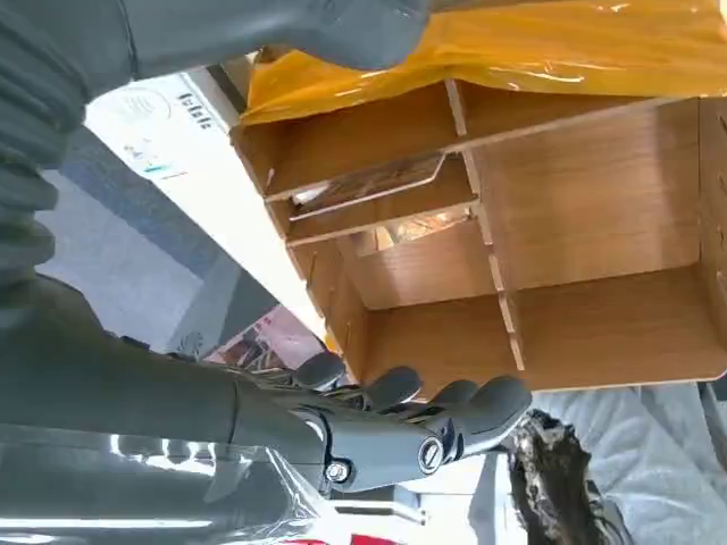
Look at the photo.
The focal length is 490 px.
Measure how far the spot at pixel (x=599, y=194) and the yellow plastic sheet seen at (x=535, y=45) are from each other. Answer in inches. Number only. -> 3.7
How far away from the viewer does the spot at pixel (x=621, y=212) sit in inches? Number only. -> 9.6
What depth does the camera see the yellow plastic sheet seen at (x=535, y=45) at in inches? Number only. -> 7.0
